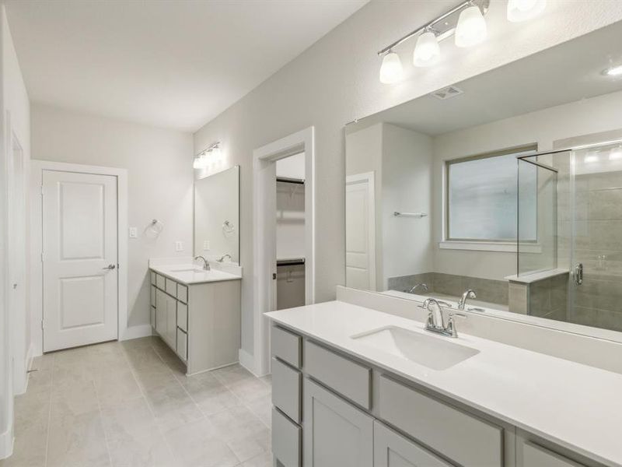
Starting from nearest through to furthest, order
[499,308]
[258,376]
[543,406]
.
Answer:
[543,406], [499,308], [258,376]

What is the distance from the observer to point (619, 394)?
928mm

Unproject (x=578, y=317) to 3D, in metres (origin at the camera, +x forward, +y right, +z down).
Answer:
(1.17, 0.93, 0.29)

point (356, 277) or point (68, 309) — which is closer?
point (356, 277)

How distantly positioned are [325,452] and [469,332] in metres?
0.80

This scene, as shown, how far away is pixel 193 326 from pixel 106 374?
92 cm

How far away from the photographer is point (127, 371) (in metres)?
3.03

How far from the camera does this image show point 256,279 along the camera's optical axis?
2.97m

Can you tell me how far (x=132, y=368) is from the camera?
3.10 metres

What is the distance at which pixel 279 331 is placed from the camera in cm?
172

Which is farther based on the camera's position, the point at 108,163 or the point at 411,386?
the point at 108,163

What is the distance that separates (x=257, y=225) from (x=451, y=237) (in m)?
1.81

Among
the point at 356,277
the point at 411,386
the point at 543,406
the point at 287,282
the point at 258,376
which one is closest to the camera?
the point at 543,406

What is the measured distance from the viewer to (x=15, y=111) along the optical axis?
2339 mm

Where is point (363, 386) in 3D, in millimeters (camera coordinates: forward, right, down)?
(1231, 193, 566)

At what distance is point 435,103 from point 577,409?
129 centimetres

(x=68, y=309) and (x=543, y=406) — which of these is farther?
(x=68, y=309)

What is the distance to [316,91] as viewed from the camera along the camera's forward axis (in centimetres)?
231

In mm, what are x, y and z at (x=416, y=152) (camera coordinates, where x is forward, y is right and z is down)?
(1689, 532, -407)

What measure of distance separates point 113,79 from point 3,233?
165 centimetres

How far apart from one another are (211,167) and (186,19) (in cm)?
197

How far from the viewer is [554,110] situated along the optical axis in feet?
4.00

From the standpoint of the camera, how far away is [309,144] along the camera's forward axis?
2.34 metres
